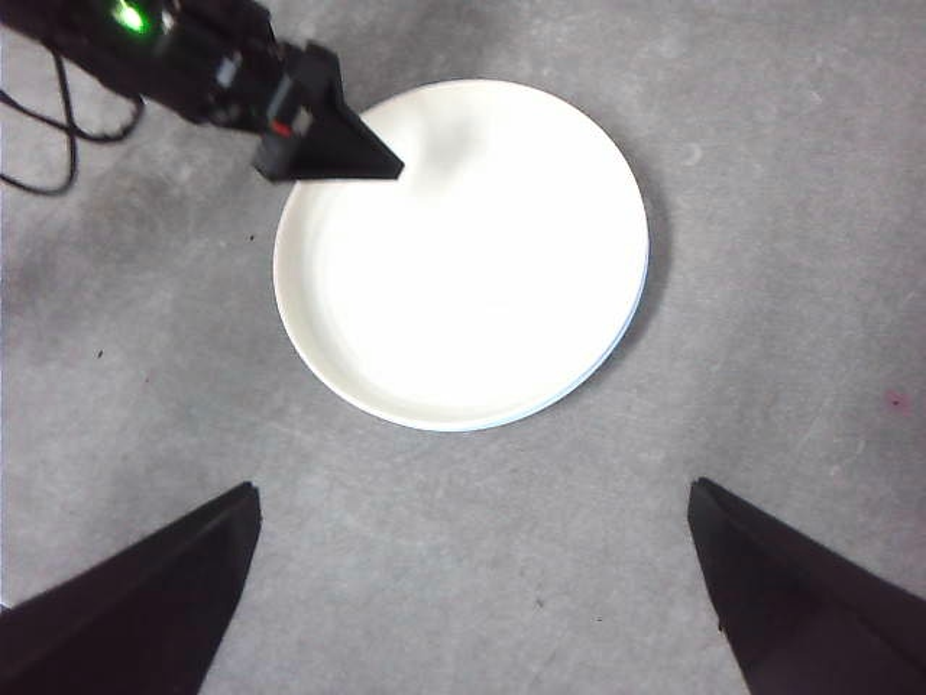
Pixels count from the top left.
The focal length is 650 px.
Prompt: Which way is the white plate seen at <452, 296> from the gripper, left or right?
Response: left

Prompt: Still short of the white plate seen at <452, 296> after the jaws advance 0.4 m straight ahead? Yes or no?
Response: no

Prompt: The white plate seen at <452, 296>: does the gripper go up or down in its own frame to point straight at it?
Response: down

